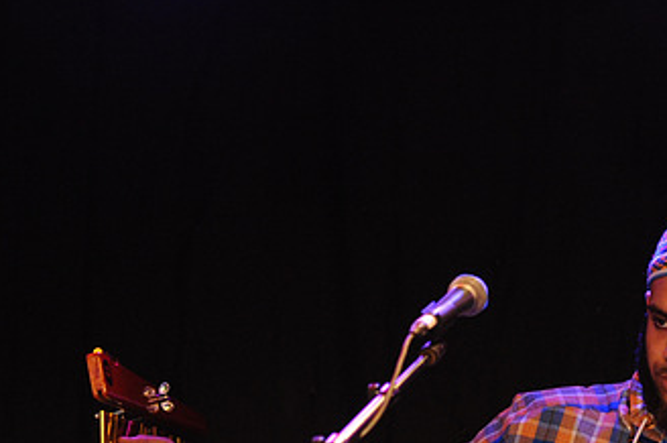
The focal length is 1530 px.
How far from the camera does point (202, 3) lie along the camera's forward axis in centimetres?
505

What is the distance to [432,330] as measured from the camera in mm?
2816

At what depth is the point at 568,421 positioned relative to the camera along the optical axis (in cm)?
390

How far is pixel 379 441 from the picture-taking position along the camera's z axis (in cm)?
455

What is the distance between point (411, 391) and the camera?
180 inches

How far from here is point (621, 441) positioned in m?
3.83

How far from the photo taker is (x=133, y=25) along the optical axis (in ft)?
16.7
